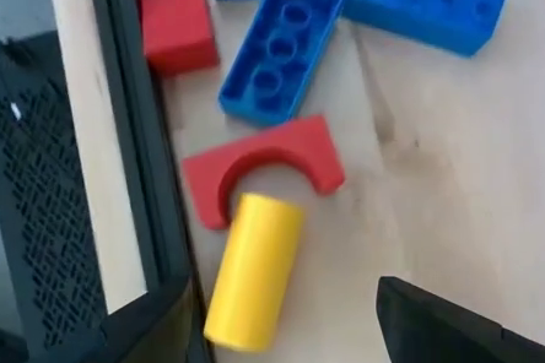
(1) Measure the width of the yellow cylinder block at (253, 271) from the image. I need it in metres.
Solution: I'd say 0.029m.
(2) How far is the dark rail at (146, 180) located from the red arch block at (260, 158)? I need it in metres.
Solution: It's about 0.051m.
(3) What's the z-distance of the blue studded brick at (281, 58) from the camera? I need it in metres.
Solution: Its depth is about 0.170m.
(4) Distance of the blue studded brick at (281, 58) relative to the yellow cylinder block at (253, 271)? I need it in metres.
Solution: approx 0.092m
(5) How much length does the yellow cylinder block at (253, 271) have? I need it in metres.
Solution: It comes to about 0.061m.
